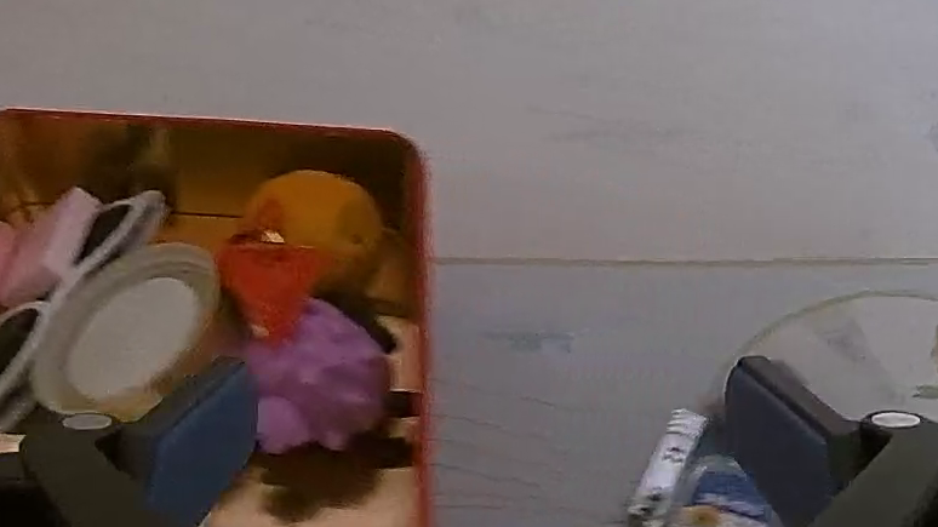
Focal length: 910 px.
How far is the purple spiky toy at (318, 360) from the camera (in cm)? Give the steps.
Actual size ≈ 4.9 cm
Edges: (309, 301), (332, 449)
Apparent size = √((332 − 309)² + (449 − 301)²) = 150 px
Distance from the camera = focal length × actual size ÷ apparent size = 910 × 4.9 ÷ 150 = 29.7 cm
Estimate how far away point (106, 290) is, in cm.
30.0
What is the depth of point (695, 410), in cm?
34.1
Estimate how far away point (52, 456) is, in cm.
9.0
